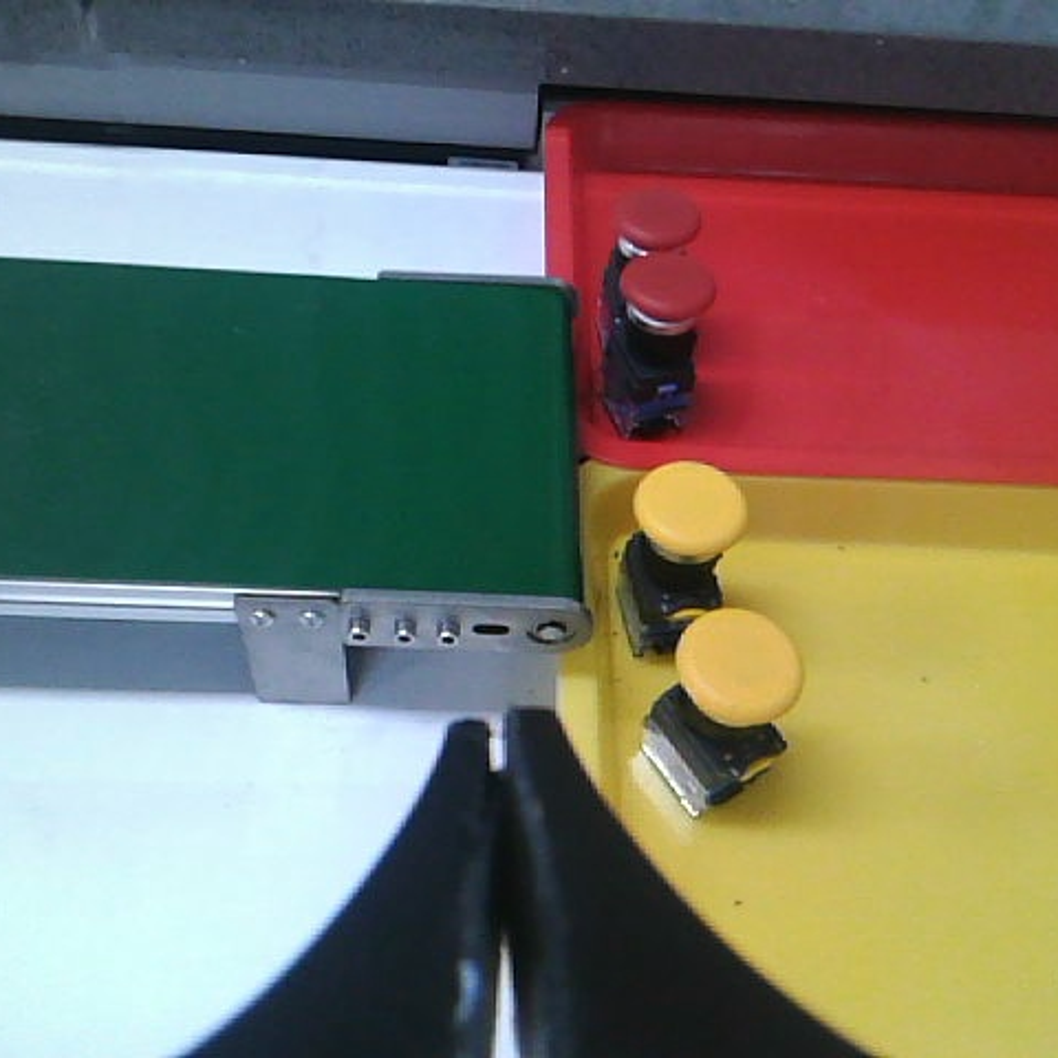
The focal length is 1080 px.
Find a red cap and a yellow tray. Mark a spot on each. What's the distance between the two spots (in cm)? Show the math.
Red cap: pixel (657, 219), depth ≈ 44.5 cm
Yellow tray: pixel (966, 869), depth ≈ 36.2 cm
Gap across the image ≈ 25.3 cm
Depth gap = 44.5 - 36.2 = 8.3 cm
Straight-line distance = √(gap across the image² + depth gap²) = √(25.3² + 8.3²) = 26.6 cm
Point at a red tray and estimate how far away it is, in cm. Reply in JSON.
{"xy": [959, 303], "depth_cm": 53.5}
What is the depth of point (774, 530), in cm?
43.9
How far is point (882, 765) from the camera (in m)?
0.383
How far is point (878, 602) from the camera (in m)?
0.425
